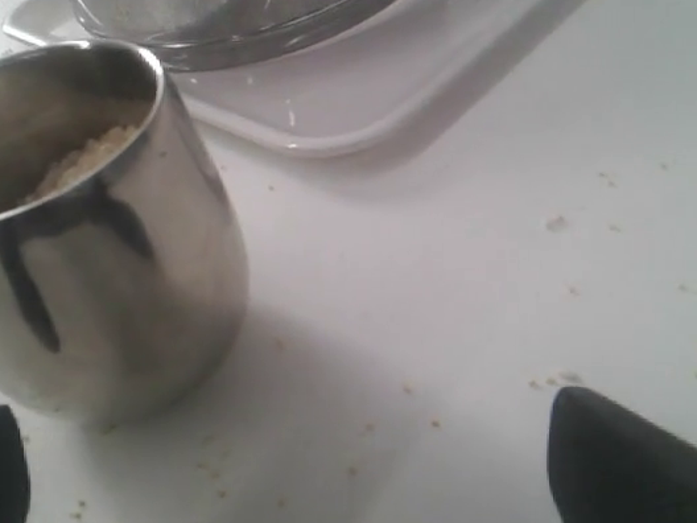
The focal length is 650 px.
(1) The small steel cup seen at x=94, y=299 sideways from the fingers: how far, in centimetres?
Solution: Compared with the fingertips, the small steel cup seen at x=94, y=299 sits off to the side by 3.5 centimetres left.
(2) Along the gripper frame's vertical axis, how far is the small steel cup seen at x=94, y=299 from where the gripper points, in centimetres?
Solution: The TCP, moving up or down in the gripper's own frame to center on the small steel cup seen at x=94, y=299, needs to go 2.1 centimetres up.
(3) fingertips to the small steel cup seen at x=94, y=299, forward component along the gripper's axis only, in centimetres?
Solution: Moving straight along its axis, the tool tip reaches the level of the small steel cup seen at x=94, y=299 after 2.1 centimetres.
